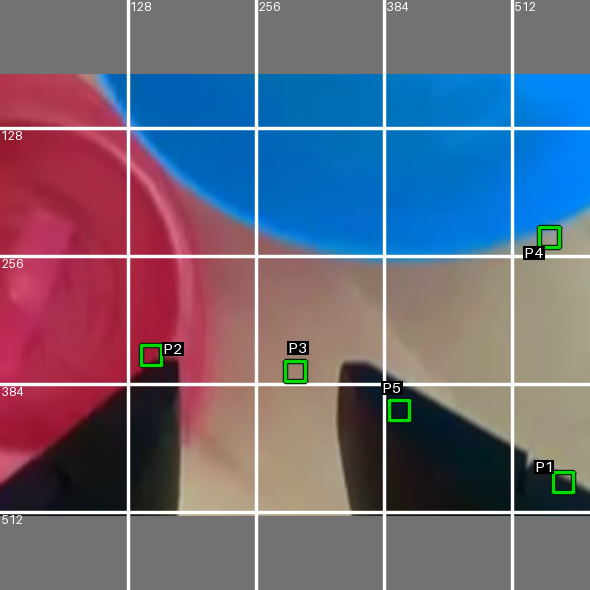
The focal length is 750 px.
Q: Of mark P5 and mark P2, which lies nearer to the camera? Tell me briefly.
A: Mark P5, I think.
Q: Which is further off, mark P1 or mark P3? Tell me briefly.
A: That's mark P3.
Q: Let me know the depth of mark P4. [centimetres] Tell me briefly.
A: I'd say 19.3 centimeters.
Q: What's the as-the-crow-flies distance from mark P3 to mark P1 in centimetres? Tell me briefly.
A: It comes to 13.5 centimeters.
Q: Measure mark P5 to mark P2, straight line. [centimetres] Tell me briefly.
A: ~12.3 centimeters
